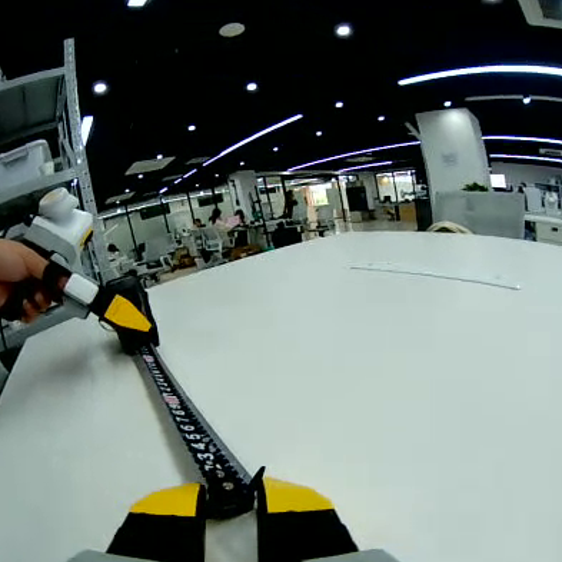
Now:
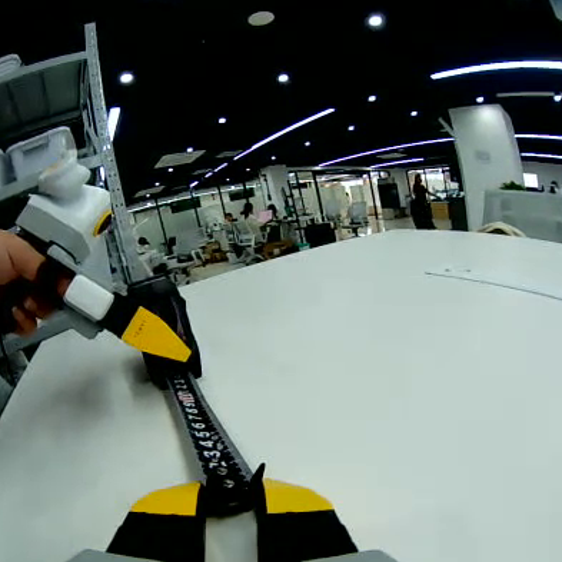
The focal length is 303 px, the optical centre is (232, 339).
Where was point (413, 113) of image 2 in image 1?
[380, 118]
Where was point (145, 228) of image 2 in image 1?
[114, 234]
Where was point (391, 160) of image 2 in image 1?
[359, 164]
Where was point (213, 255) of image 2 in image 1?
[182, 260]
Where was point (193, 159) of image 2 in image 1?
[163, 166]
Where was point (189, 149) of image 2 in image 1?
[159, 156]
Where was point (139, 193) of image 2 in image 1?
[109, 200]
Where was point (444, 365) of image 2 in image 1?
[331, 331]
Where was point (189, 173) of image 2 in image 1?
[159, 180]
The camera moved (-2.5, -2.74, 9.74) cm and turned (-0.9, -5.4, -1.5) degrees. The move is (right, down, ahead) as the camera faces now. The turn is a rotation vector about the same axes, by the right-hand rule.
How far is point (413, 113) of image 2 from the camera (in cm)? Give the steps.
In image 1: (380, 118)
Lens distortion: too large to triangulate
Estimated depth ~ 347.1 cm
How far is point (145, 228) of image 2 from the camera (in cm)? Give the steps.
In image 1: (114, 234)
Lens distortion: too large to triangulate
Estimated depth ~ 517.7 cm
